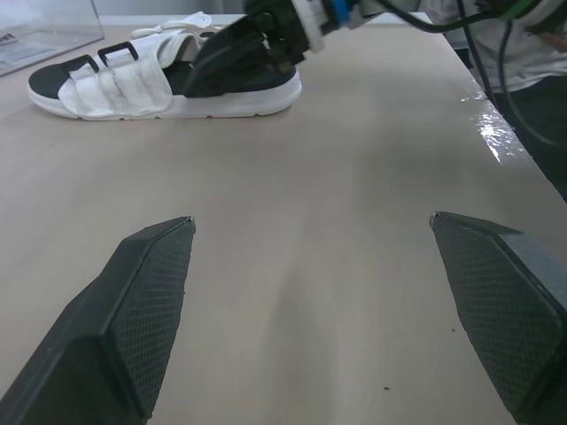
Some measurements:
pixel (314, 44) to pixel (478, 300) straight line (centimeters)	25.2
pixel (489, 136) to pixel (399, 330) straight line (centimeters)	21.2
pixel (239, 90) to pixel (239, 67) straight line (centimeters)	3.5
range offset pixel (239, 90) behind pixel (478, 300) (centimeters)	23.0
